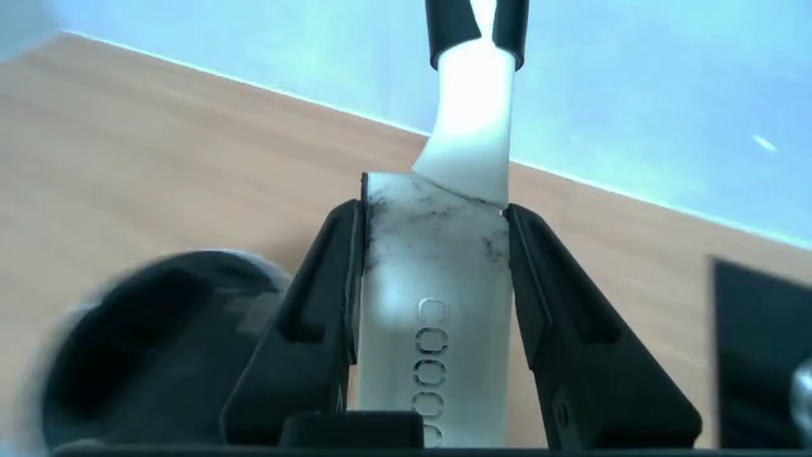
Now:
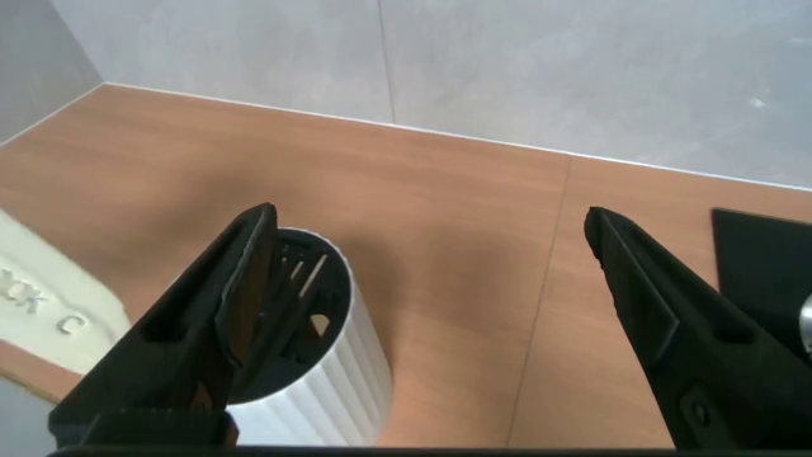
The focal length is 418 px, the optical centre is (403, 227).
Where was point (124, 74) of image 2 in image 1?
[91, 25]
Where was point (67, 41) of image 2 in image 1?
out of view
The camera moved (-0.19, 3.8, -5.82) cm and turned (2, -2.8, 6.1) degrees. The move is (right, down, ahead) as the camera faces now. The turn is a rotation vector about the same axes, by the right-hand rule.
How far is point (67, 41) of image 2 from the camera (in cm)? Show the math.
Match in image 1: out of view, so can't triangulate
Estimated depth ≈ 92.9 cm
